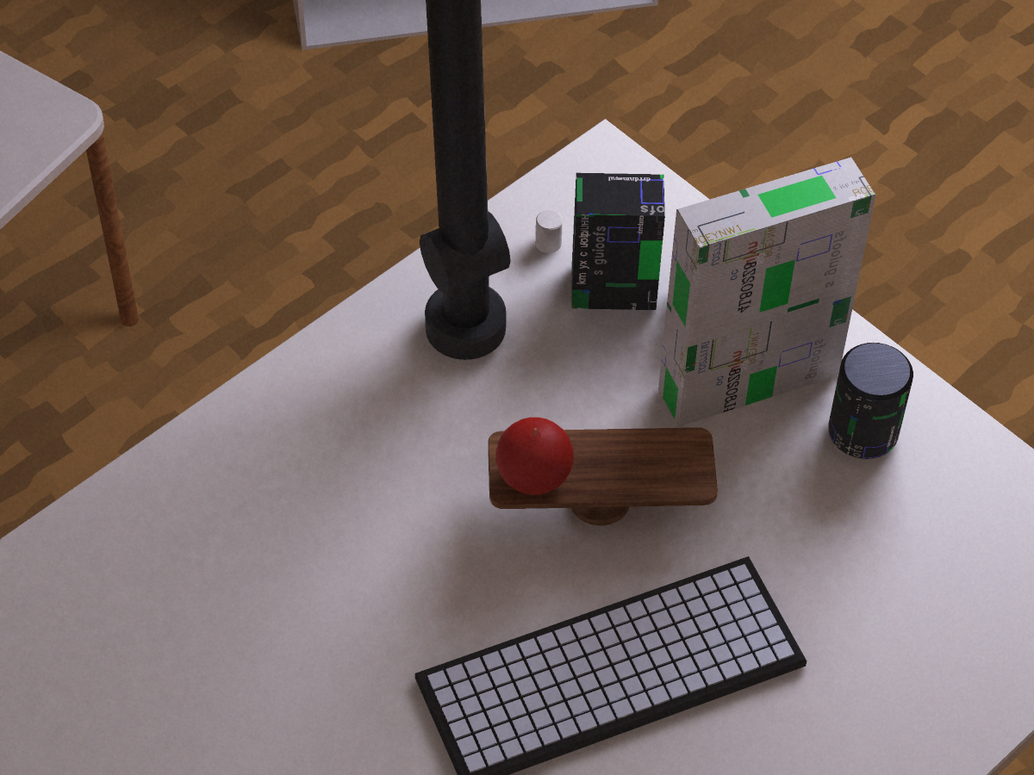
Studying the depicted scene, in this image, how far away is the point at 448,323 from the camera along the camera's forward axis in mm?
2463

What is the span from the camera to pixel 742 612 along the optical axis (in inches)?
89.52

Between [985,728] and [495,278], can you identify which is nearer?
[985,728]

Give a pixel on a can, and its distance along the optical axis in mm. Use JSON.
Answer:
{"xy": [870, 399], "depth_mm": 2321}

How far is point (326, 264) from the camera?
3.693 meters

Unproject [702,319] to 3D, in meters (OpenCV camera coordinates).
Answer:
(0.184, -0.068, 2.288)

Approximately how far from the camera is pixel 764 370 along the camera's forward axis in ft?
7.894

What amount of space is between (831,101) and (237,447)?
1808mm

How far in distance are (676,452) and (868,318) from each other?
137.7 centimetres

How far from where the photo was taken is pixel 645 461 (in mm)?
2324

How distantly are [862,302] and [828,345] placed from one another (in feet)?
4.152

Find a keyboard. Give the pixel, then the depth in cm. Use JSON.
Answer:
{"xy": [608, 671], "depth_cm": 223.3}

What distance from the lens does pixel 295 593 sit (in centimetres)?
230.1

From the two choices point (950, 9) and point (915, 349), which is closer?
point (915, 349)

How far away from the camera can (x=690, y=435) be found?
2344 millimetres

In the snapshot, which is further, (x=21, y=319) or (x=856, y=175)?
(x=21, y=319)

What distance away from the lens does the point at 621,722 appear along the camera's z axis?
7.227ft

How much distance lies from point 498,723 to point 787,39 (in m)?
2.087

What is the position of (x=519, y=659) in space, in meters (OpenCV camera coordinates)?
(0.002, 0.263, 2.241)
